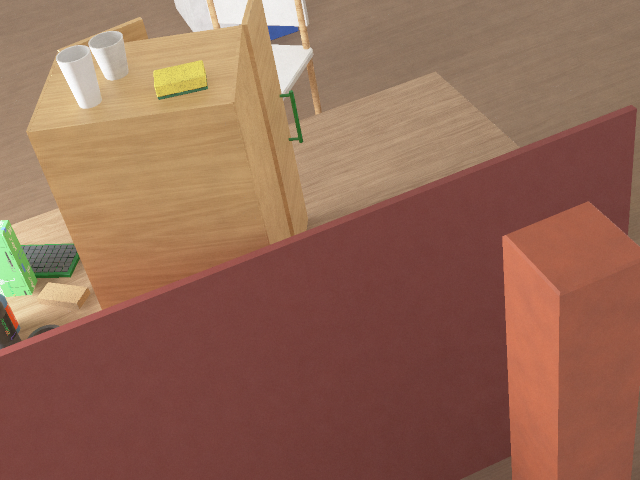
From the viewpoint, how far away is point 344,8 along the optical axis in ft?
16.280

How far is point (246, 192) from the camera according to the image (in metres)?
1.924

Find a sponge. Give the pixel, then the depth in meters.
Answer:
(180, 80), 1.819 meters

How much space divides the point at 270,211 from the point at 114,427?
57.6 centimetres

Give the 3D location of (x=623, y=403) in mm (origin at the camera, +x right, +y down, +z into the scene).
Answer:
(496, 267, 1555)

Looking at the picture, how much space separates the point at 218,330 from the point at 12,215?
229.0 cm

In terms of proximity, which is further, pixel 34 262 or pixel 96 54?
pixel 34 262

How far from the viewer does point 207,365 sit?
205.6cm

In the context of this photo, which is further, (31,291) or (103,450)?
(31,291)

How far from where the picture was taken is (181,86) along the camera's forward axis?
1.826m

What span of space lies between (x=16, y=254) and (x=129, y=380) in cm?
68.5

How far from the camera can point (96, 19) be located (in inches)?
209.60

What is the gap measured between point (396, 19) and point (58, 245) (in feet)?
8.650

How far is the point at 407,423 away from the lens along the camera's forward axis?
244.6 cm

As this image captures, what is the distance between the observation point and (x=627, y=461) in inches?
65.66

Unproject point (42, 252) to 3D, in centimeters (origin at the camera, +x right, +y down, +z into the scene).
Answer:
(-77.9, 3.5, 266.8)

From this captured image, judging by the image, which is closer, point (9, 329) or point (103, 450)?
point (103, 450)

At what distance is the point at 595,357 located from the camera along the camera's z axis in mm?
1450
